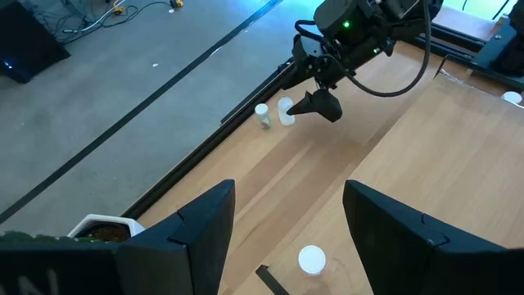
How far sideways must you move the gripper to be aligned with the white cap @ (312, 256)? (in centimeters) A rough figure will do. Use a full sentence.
Measured sideways from the fingers, the position of the white cap @ (312, 256) is 4 cm to the right.
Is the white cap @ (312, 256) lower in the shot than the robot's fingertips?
Yes.
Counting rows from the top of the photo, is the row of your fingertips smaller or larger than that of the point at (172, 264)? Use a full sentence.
The row number is smaller for the fingertips.
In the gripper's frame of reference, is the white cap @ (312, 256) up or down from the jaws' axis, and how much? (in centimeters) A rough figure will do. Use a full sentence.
To line the gripper up with the white cap @ (312, 256) in its own frame, it must move 13 cm down.
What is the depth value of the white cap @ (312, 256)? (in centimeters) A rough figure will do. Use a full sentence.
The distance between the lens and the white cap @ (312, 256) is 26 cm.
